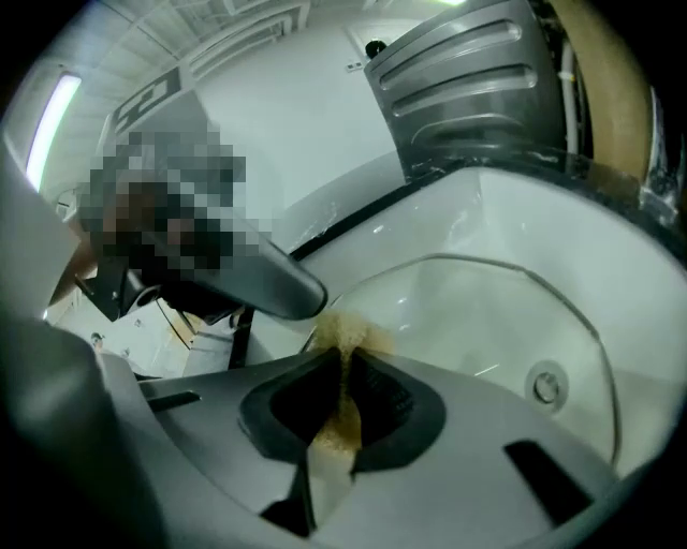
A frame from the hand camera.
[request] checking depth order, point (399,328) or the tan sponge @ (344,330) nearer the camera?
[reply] The tan sponge @ (344,330) is nearer the lens.
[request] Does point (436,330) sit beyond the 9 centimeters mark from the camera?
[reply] yes
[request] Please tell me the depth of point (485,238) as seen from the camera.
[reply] Looks like 17.5 centimeters.
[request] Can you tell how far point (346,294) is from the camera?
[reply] It's about 18.0 centimeters away.
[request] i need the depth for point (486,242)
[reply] It's about 17.4 centimeters away.
